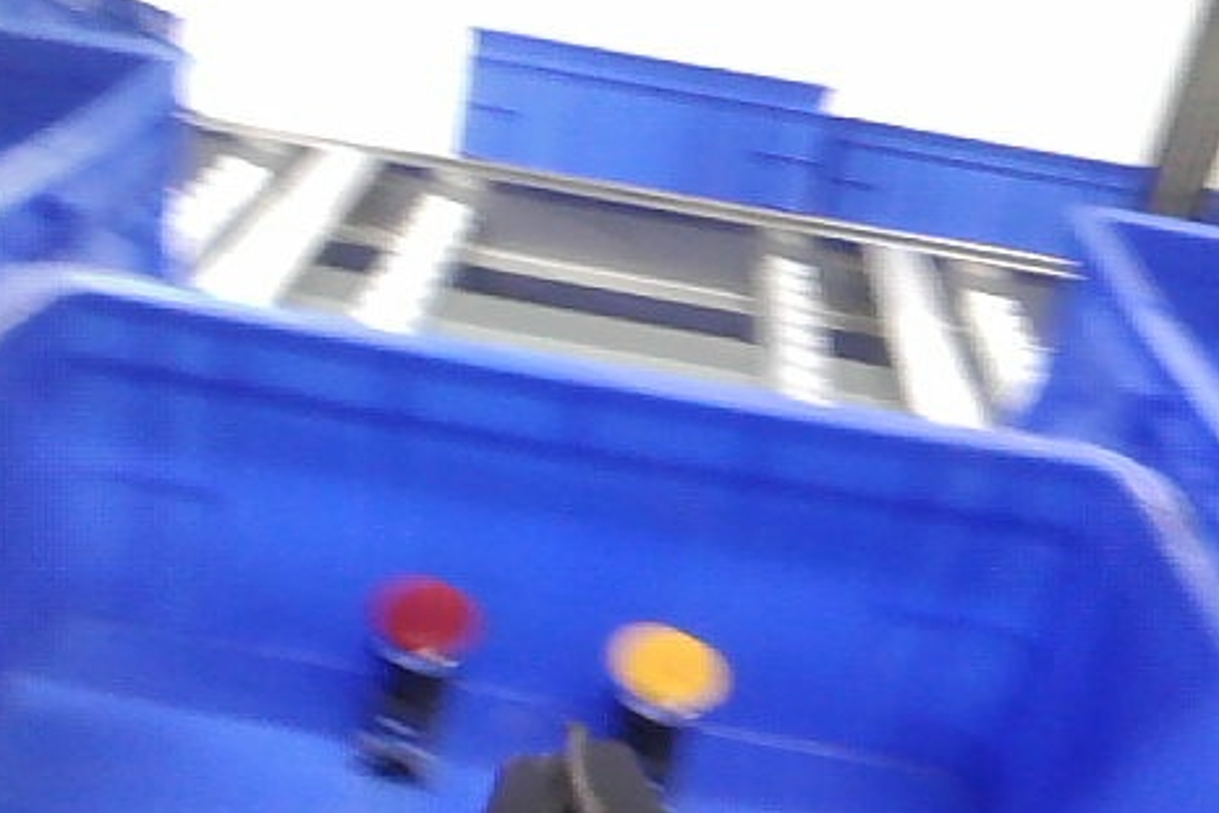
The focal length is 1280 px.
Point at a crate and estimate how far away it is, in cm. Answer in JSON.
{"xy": [555, 105], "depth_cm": 120.0}
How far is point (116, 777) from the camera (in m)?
0.462
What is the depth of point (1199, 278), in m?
0.676
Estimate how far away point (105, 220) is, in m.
0.624
